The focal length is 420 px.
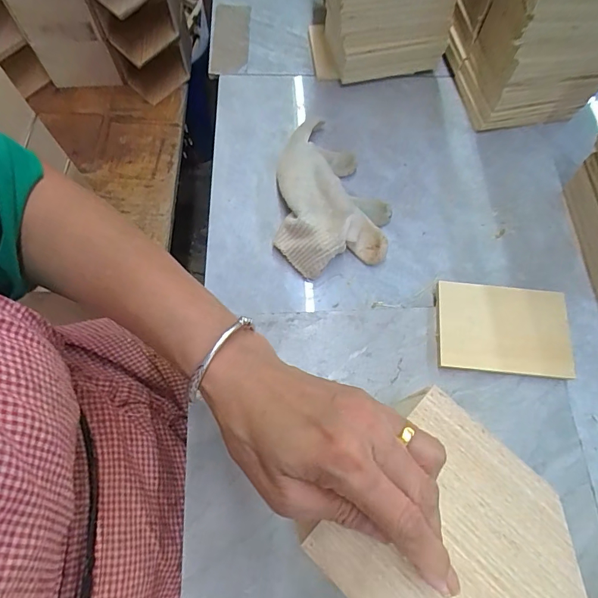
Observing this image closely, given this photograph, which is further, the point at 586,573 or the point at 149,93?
the point at 149,93

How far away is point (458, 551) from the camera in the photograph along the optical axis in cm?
22.5

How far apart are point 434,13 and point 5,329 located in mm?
442

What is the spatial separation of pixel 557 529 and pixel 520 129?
38.0 cm

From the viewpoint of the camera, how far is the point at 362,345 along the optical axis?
1.140 ft

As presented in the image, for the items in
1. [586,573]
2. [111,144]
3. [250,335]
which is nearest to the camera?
[250,335]

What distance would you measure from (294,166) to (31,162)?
0.213 m

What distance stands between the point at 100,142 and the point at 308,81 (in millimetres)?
450

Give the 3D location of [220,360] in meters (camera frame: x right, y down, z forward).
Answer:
(-0.043, 0.033, 0.228)

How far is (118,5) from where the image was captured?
1.984ft

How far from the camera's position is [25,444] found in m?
0.197

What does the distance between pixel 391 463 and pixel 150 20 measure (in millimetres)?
719

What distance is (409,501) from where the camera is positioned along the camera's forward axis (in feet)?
0.632

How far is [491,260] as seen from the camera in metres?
0.388

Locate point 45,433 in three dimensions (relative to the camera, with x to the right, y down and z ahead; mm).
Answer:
(-127, 67, 210)

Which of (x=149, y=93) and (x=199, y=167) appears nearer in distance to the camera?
(x=149, y=93)

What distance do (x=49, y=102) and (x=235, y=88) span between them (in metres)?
0.482

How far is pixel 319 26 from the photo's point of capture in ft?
1.598

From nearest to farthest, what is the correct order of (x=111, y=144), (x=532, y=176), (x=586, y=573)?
(x=586, y=573), (x=532, y=176), (x=111, y=144)

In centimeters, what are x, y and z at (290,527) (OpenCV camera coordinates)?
(-0.6, 16.3, 30.1)

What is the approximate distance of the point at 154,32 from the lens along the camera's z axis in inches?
25.86

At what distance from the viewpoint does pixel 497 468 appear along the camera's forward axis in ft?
0.786

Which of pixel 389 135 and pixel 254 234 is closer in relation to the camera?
pixel 254 234
